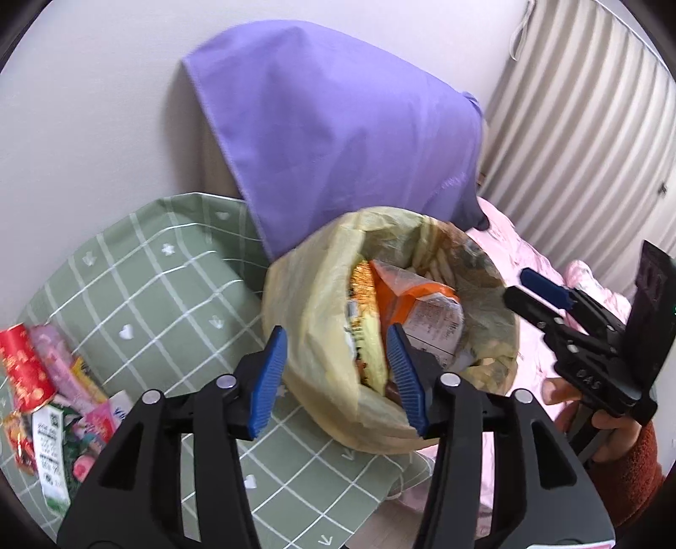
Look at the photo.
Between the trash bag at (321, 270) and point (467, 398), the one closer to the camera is point (467, 398).
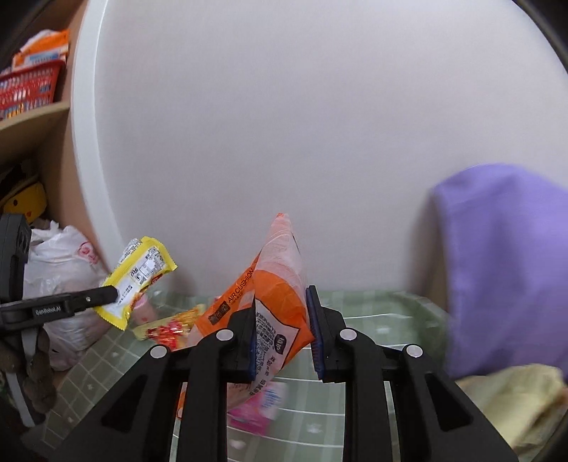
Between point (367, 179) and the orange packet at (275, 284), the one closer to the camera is the orange packet at (275, 284).
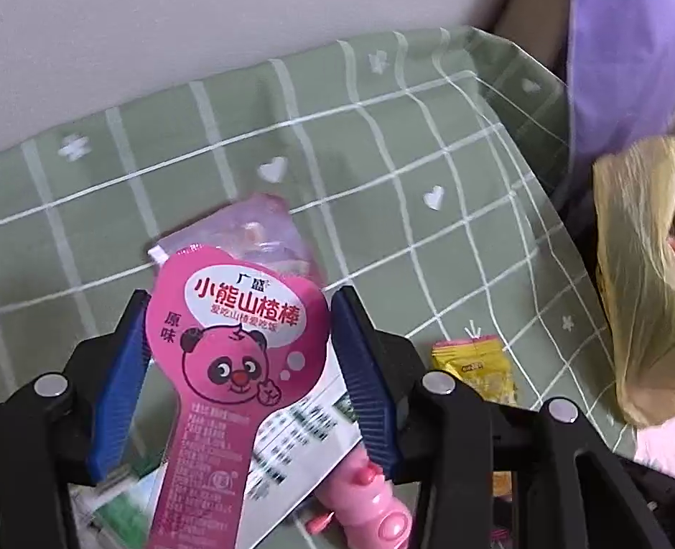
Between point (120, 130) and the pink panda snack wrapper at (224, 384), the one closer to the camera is the pink panda snack wrapper at (224, 384).
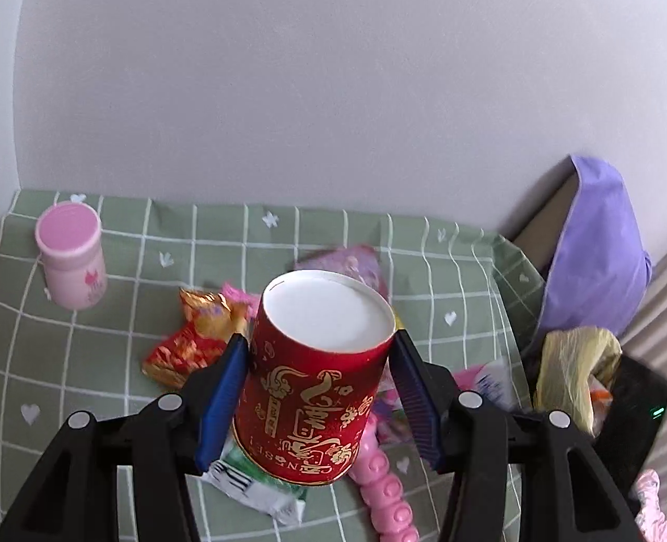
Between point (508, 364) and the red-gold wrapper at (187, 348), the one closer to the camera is the red-gold wrapper at (187, 348).
